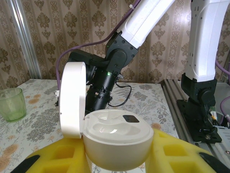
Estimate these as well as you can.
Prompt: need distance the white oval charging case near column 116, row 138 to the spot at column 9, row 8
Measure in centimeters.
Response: About 86.4cm.

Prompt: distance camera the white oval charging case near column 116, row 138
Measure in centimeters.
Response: About 6.3cm.

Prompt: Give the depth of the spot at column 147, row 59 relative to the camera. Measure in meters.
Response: About 0.700m.

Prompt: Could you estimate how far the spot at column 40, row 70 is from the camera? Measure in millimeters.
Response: About 815mm.

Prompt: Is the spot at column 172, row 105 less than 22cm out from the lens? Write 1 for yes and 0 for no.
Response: 0

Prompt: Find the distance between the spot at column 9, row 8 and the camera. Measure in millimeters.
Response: About 652mm.

